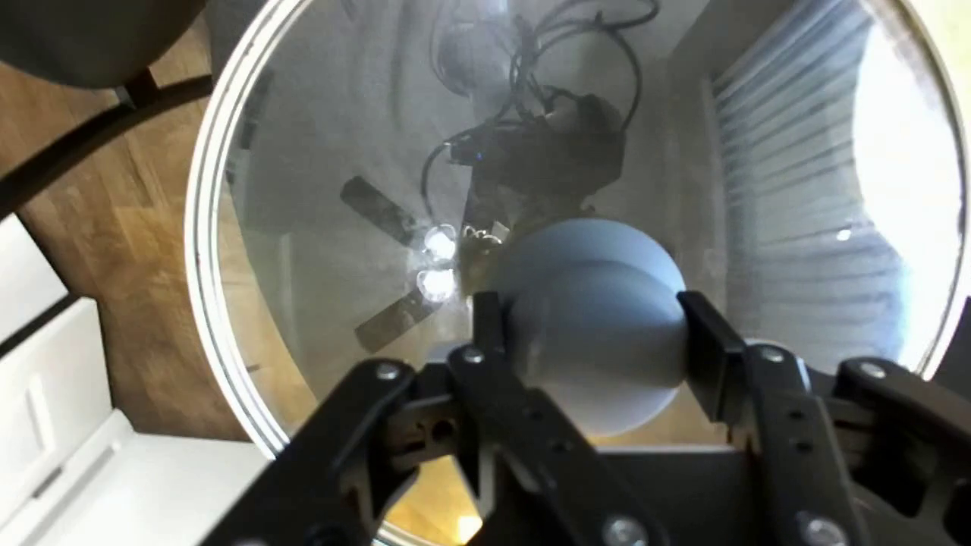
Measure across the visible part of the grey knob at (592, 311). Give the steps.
True size ≈ 5.9 cm
Edge pixels: (561, 221), (634, 428)
Apparent size = √((634 − 561)² + (428 − 221)²) = 219 px
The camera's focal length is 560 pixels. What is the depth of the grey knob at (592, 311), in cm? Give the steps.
Depth = focal length × true size / apparent size = 560 × 5.9 / 219 = 15.1 cm
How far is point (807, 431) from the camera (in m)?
0.09
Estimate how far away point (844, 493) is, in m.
0.07
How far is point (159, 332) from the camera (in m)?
1.57
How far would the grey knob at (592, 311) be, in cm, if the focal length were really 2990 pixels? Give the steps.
Depth = focal length × true size / apparent size = 2990 × 5.9 / 219 = 80.6 cm
